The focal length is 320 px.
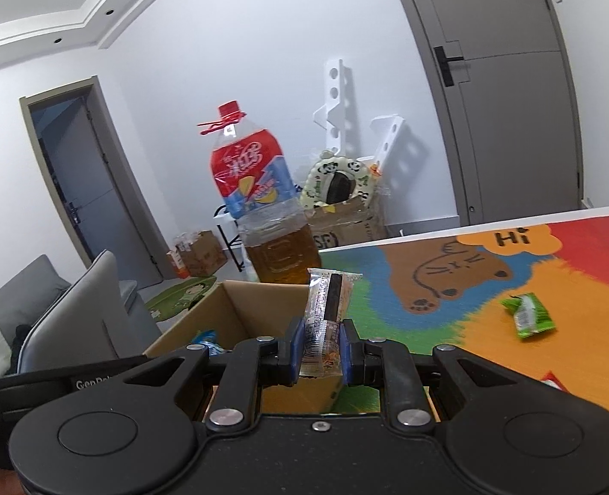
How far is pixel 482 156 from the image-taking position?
158.2 centimetres

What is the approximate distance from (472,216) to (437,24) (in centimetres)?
116.9

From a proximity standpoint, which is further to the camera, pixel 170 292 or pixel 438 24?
pixel 170 292

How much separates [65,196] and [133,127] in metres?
1.03

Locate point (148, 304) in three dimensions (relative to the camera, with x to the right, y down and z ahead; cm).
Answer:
(-135.8, 48.6, 251.4)

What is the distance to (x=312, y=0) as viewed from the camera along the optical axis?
1.46 metres

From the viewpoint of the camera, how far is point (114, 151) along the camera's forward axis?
2336mm

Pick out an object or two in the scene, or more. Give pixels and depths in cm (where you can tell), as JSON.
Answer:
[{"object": "red packet", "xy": [552, 382]}, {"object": "green snack packet", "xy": [528, 315], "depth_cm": 24.4}, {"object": "clear-wrapped snack bar", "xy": [329, 300]}]

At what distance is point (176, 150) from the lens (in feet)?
7.73

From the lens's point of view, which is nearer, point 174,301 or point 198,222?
point 174,301

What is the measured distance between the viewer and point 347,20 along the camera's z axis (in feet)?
4.80

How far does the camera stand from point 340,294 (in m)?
0.15

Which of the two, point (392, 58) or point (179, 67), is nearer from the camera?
point (392, 58)

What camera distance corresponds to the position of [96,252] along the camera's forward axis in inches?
108.57

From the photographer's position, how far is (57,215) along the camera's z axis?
71.35 inches

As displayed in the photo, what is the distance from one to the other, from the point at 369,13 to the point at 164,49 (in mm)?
1521

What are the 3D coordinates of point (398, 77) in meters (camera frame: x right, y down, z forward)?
(0.513, -0.948, 1.550)

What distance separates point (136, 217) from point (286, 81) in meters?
1.79
